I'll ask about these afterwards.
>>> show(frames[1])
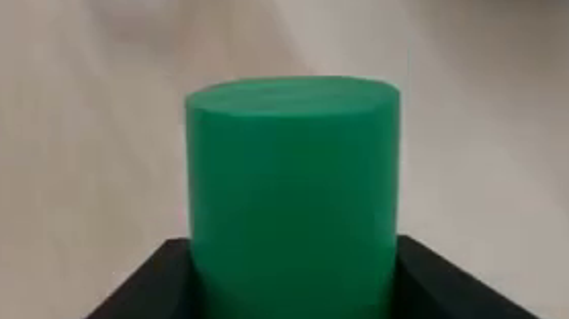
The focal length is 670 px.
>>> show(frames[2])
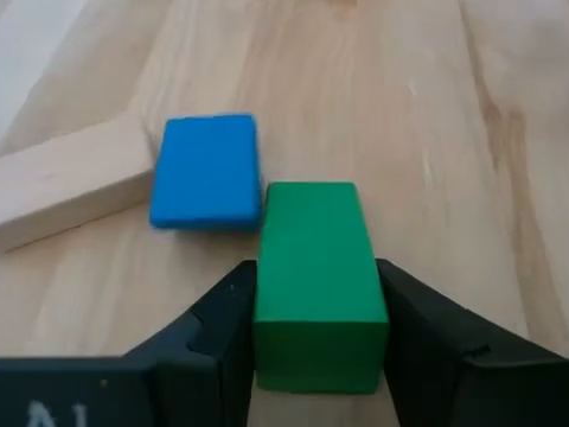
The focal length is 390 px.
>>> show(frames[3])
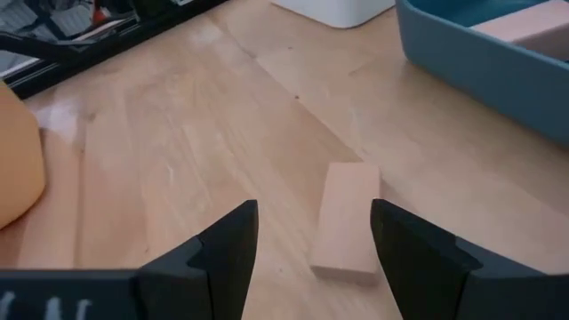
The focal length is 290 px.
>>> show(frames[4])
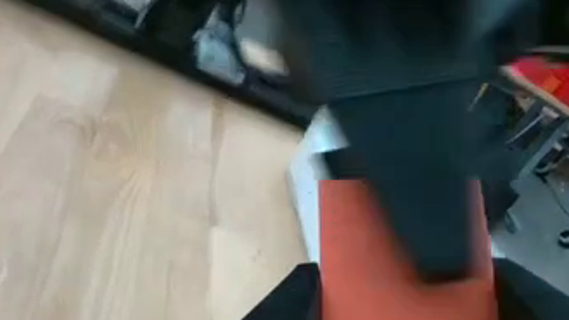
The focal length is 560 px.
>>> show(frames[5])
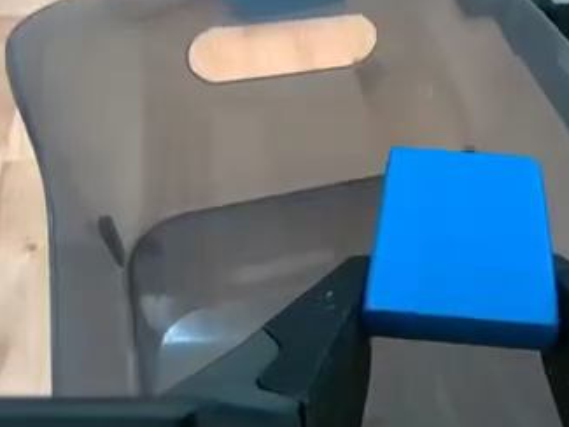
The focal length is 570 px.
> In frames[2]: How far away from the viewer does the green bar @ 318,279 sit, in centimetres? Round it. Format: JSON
{"value_cm": 9}
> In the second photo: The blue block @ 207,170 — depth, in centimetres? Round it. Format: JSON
{"value_cm": 11}
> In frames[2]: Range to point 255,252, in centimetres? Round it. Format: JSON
{"value_cm": 12}
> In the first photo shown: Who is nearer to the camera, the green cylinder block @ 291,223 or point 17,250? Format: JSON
{"value": "green cylinder block @ 291,223"}
